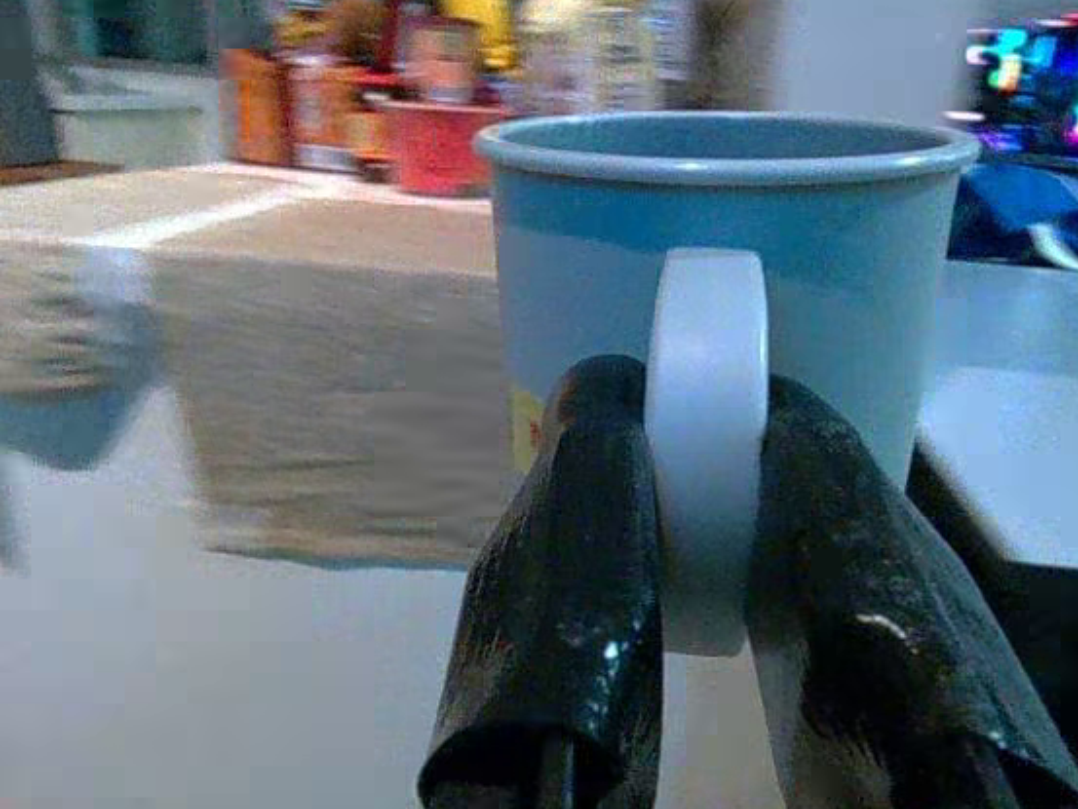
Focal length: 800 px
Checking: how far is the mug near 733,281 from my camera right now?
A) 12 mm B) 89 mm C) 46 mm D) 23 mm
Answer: B
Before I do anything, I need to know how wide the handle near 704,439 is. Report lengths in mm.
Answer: 10 mm.
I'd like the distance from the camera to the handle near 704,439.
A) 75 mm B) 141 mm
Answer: A
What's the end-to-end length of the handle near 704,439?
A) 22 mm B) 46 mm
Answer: B
